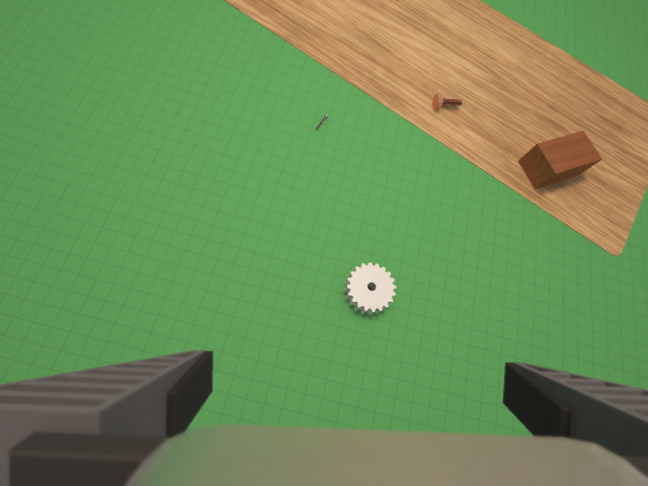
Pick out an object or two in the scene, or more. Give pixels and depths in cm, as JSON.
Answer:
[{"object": "bolt", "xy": [439, 101], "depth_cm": 48.9}, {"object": "block", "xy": [559, 159], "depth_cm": 45.3}, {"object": "gear", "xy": [377, 285], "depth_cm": 39.3}]

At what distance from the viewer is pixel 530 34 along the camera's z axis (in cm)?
58.1

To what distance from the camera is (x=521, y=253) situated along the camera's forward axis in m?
0.449

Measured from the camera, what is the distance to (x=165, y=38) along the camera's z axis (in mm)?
487

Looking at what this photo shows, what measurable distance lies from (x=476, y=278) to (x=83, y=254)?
412 millimetres

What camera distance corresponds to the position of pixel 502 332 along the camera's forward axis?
0.412 meters

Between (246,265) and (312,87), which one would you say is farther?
(312,87)

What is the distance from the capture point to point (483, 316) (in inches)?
16.35

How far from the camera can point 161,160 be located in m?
0.428

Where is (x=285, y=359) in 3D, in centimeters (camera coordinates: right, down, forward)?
(-3.8, 11.3, 37.2)

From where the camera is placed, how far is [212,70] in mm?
480

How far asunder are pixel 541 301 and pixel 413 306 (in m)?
0.150

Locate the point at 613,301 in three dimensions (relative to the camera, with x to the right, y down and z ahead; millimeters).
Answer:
(333, 67, 443)

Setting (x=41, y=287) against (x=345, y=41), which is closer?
(x=41, y=287)

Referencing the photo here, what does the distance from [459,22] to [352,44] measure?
17.5 cm

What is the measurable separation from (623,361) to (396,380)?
0.257 m

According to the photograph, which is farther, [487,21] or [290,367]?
[487,21]

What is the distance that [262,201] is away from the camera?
427 millimetres
